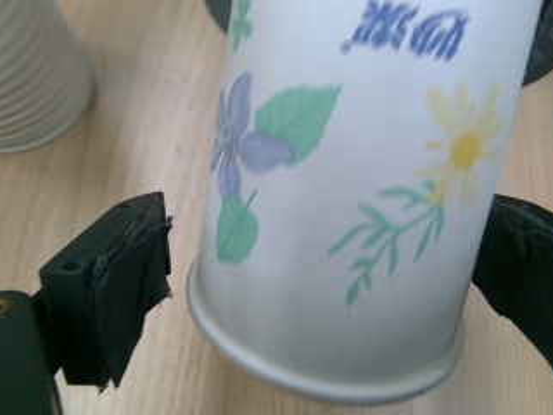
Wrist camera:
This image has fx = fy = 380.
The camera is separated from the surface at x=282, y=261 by 6.8 cm.
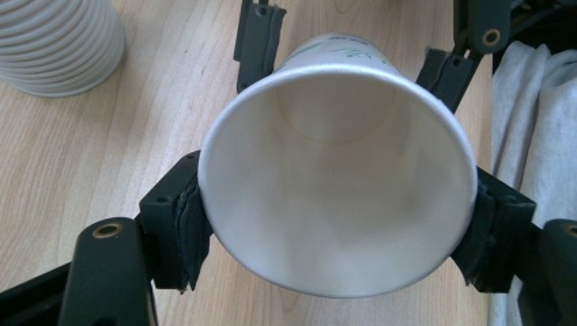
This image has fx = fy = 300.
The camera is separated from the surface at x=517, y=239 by 6.4 cm.
